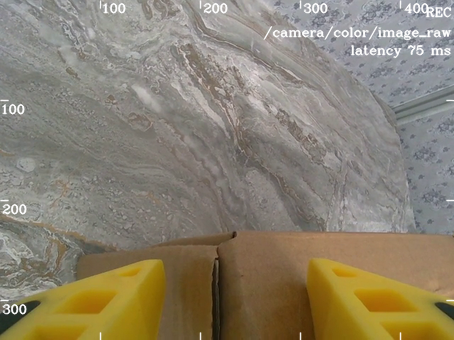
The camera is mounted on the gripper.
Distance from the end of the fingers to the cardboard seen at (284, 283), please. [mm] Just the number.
19
